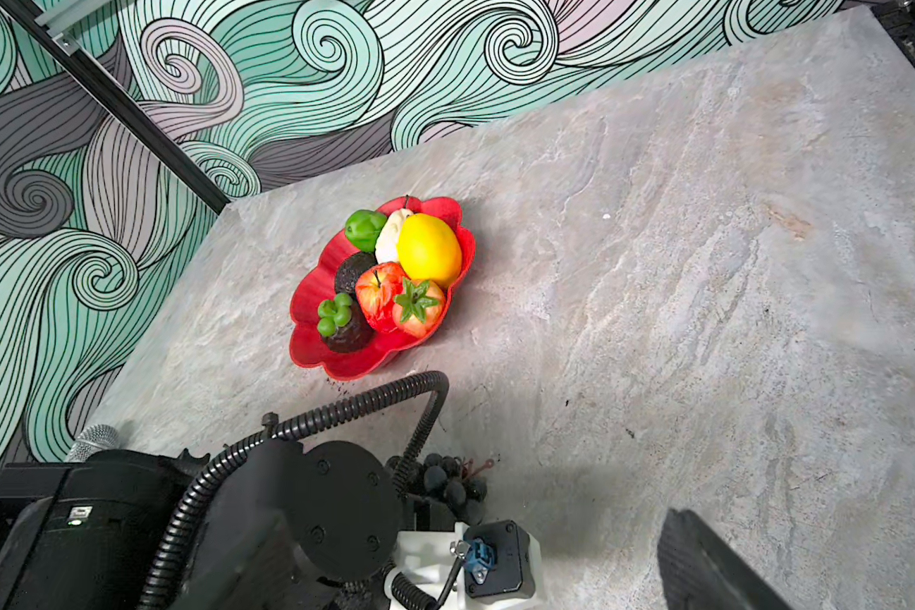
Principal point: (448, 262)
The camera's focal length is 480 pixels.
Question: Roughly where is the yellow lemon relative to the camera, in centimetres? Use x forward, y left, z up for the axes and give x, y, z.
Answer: [52.4, 5.0, 2.2]

